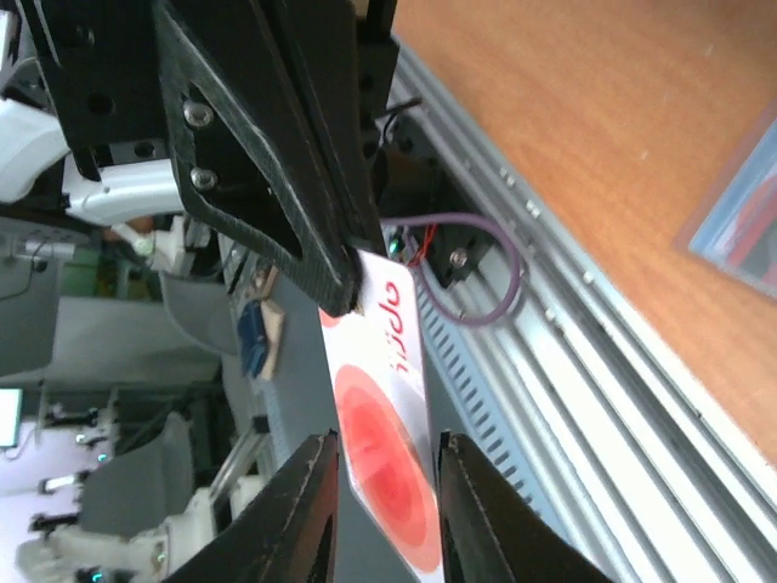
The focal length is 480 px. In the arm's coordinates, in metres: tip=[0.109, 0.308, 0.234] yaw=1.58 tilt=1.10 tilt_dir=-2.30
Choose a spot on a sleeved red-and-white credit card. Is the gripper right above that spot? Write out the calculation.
Sleeved red-and-white credit card: at (373, 343)
Spot straight below the gripper: (388, 457)
Gap right in the picture ≈ -0.009 m
Gap up in the picture ≈ 0.023 m
Picture right, in the arm's axes = (cos(yaw), sin(yaw)) = (cos(1.58), sin(1.58)) = (-0.009, 1.000)
Picture up, in the arm's axes = (-sin(yaw), cos(yaw)) = (-1.000, -0.009)
Move = gap right × picture right + gap up × picture up = -0.009 × (-0.009, 1.000) + 0.023 × (-1.000, -0.009) = (-0.023, -0.009) m
Target = tip + move = (0.109, 0.308) + (-0.023, -0.009) = (0.086, 0.299) m
Length of the move = √((-0.023)² + (-0.009)²) = 0.025 m
Lined up (within 0.02 m)? 0.025 ≥ 0.02, so no
